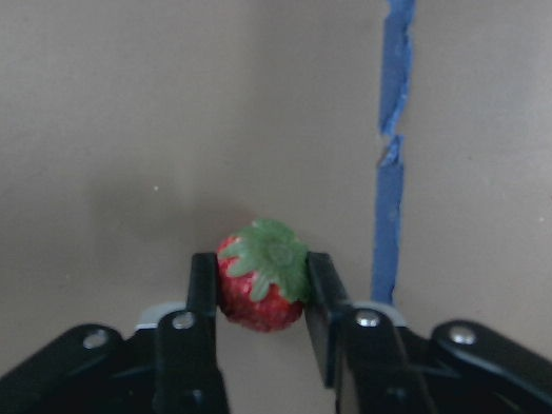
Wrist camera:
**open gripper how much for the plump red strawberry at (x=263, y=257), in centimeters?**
2.6 cm.

